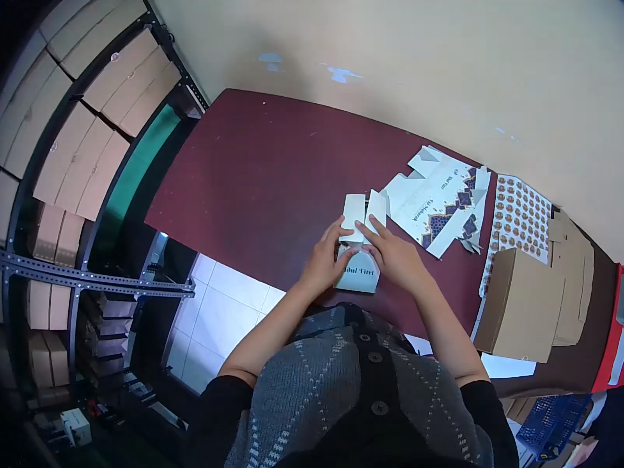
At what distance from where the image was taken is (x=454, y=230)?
0.635 m

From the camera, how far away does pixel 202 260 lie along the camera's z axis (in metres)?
1.555

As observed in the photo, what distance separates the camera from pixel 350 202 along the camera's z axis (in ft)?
1.821

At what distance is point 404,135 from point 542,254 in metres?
0.688

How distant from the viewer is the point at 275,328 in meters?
0.407

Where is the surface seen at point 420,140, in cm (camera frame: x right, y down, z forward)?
(37.2, -33.3, 72.8)

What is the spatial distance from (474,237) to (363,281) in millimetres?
427

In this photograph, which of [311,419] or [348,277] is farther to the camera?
[348,277]

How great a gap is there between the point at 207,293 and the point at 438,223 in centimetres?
142.5

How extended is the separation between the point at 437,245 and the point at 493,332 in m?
0.307

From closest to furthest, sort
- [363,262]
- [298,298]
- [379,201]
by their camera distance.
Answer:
[298,298] < [363,262] < [379,201]

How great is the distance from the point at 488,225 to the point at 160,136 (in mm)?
1635

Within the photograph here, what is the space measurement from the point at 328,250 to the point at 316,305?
25.7 centimetres

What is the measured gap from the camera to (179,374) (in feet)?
4.301

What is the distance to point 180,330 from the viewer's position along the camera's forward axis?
1.386m

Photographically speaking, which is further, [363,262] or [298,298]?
[363,262]

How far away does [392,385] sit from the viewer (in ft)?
0.752

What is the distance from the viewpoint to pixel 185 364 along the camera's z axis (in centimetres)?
133.6

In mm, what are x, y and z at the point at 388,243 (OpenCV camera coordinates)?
(140, 17, 424)

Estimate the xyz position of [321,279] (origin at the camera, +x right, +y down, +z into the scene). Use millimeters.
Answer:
(16, 82, 432)

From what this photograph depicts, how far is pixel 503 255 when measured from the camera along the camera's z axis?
0.530m

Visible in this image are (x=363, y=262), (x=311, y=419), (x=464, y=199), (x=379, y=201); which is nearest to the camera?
(x=311, y=419)

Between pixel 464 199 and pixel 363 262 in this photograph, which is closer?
pixel 363 262
